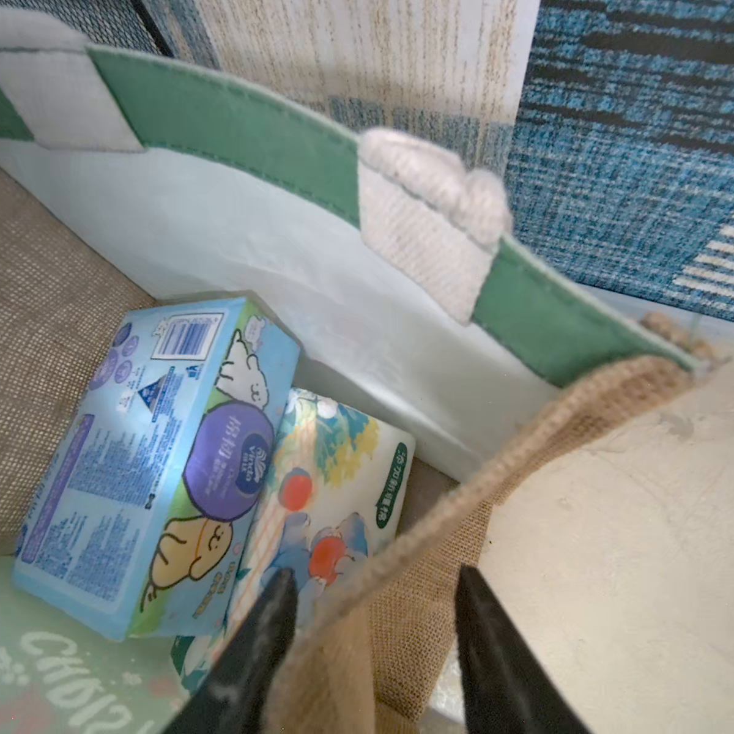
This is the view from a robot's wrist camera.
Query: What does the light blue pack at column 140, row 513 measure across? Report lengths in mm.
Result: About 104 millimeters
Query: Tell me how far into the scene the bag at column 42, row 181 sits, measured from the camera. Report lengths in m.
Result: About 0.166 meters
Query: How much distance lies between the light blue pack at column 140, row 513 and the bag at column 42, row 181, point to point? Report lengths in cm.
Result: About 13.3 centimeters
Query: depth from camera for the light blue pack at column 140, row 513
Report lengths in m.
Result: About 0.178 meters
